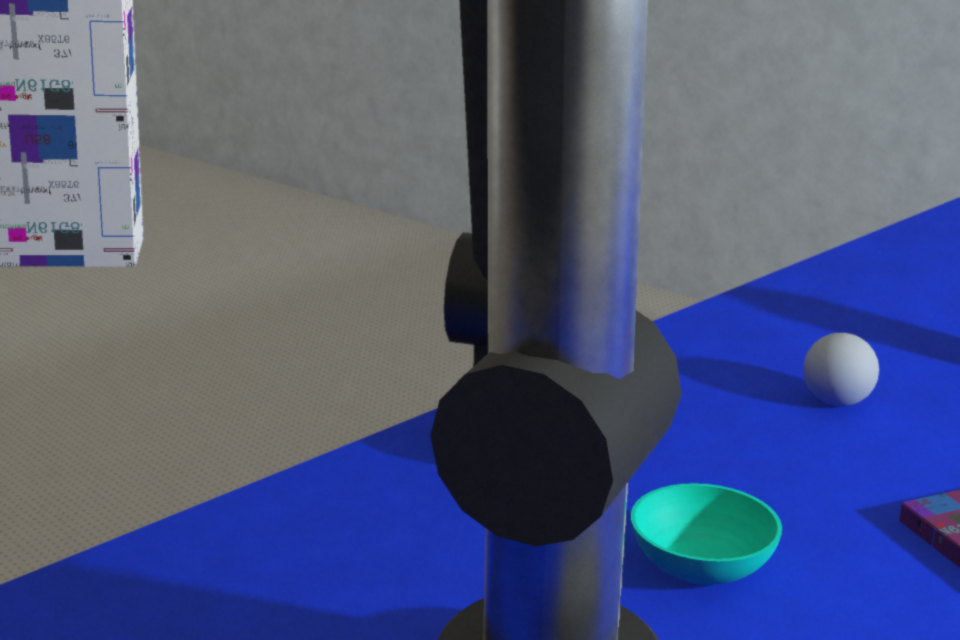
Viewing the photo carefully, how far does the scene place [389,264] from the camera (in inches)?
158.98

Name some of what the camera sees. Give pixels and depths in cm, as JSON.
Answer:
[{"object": "bowl", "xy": [705, 532], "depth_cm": 107.1}]

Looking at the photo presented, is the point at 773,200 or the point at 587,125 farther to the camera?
the point at 773,200

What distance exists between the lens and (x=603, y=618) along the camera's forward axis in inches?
33.41

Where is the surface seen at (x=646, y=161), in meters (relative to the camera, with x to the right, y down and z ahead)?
(0.437, -0.416, 3.808)

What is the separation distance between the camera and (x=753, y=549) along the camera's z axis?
1043 millimetres

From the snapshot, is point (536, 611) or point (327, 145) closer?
point (536, 611)

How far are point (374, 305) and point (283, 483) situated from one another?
2.627m

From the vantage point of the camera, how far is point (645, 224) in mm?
3870

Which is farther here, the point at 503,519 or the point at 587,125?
the point at 503,519

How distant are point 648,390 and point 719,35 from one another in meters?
2.897

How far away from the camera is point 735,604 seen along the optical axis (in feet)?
3.277

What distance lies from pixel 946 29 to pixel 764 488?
235.3 cm

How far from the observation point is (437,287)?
388.5 centimetres

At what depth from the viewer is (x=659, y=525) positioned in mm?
1065

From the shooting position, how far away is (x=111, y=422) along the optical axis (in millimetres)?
3130

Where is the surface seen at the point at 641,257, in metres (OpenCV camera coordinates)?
(0.435, -0.168, 3.911)

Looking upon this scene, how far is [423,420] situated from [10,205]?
416 millimetres
